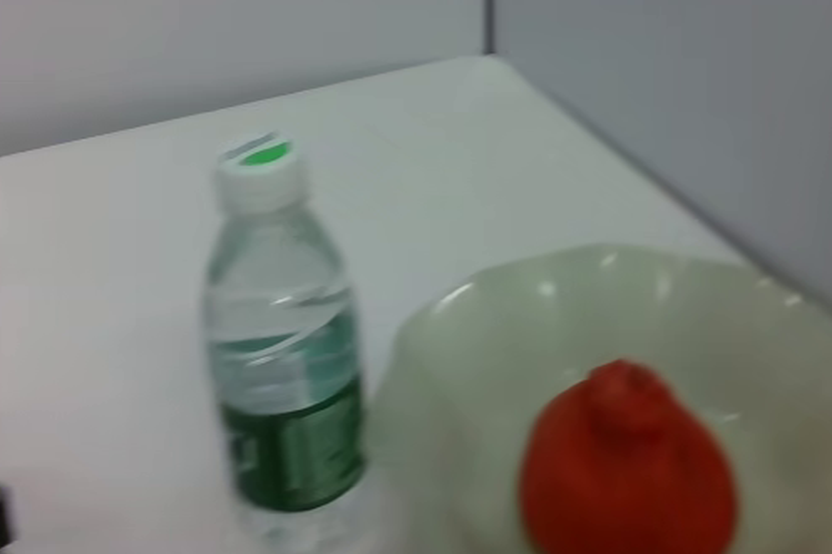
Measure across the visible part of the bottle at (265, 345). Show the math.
Physical size ≈ 5.4 cm
Opposite edges: (210, 354), (356, 333)
Apparent size = √((356 - 210)² + (354 - 333)²) = 148 px
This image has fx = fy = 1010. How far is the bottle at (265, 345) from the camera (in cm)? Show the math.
Distance from the camera = focal length × physical size / apparent size = 1010 × 5.4 / 148 = 36.9 cm
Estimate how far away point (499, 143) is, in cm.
71.0
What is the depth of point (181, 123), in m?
0.757
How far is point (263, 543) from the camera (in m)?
0.425
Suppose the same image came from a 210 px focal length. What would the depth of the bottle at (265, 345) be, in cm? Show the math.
Distance from the camera = focal length × physical size / apparent size = 210 × 5.4 / 148 = 7.7 cm
